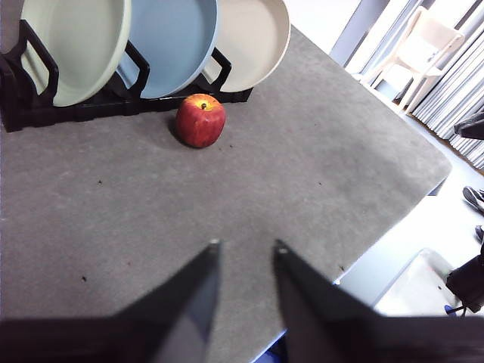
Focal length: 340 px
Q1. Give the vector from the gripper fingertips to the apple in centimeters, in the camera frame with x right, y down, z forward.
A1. (-6.4, -11.8, 33.5)

